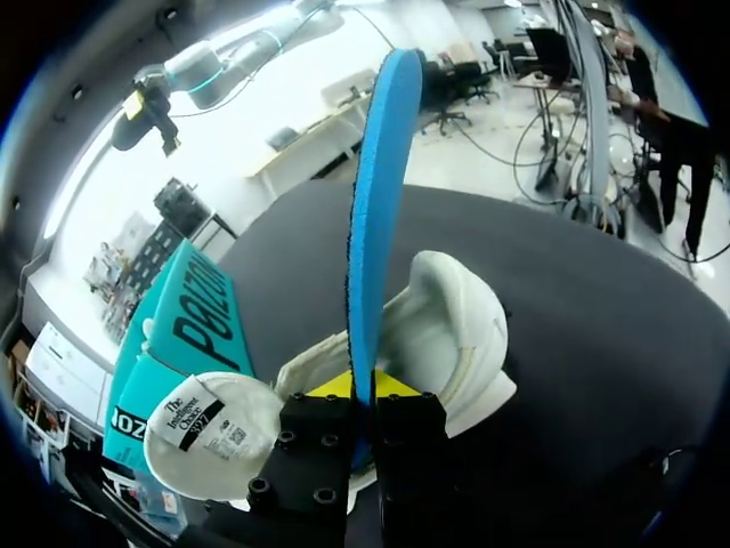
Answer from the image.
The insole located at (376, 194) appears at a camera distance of 0.07 m.
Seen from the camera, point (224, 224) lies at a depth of 2.34 m.
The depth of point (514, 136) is 1.73 m.
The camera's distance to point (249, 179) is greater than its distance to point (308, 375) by 2.29 m.
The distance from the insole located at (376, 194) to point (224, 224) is 2.85 m.
